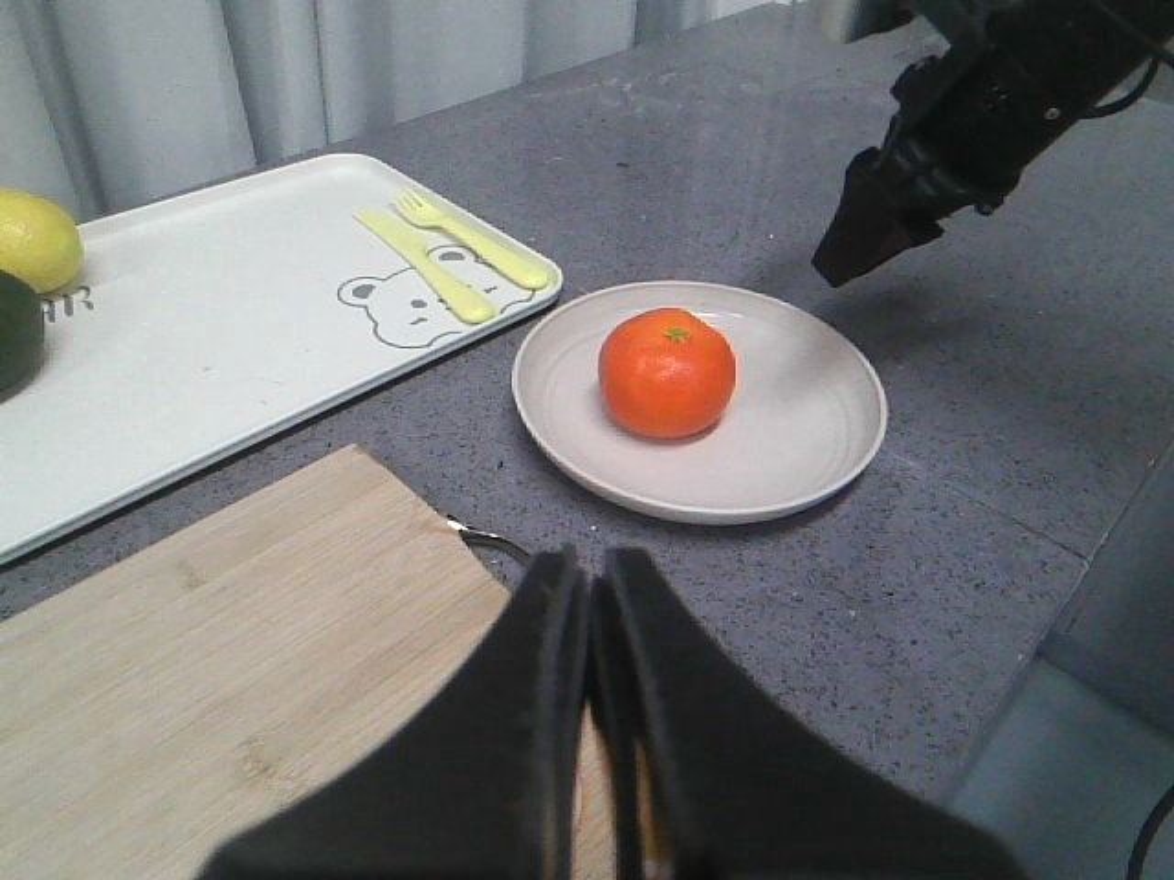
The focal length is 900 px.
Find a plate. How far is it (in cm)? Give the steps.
Location: (800, 429)
Edges: (512, 372), (883, 433)
Span in pixels = √((883 − 512)² + (433 − 372)²) = 376 px
Physical span ≈ 19.4 cm
Depth = focal length × physical span / span in pixels = 900 × 19.4 / 376 = 46.4 cm
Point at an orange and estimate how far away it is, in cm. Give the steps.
Location: (666, 365)
Edges: (598, 373), (734, 373)
Span in pixels = 734 − 598 = 136 px
Physical span ≈ 7.0 cm
Depth = focal length × physical span / span in pixels = 900 × 7.0 / 136 = 46.3 cm
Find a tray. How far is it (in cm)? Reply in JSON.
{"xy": [239, 307], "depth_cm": 55.8}
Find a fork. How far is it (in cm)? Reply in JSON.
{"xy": [527, 274], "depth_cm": 59.2}
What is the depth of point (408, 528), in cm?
40.2
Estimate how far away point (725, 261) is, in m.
0.636
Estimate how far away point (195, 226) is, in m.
0.633
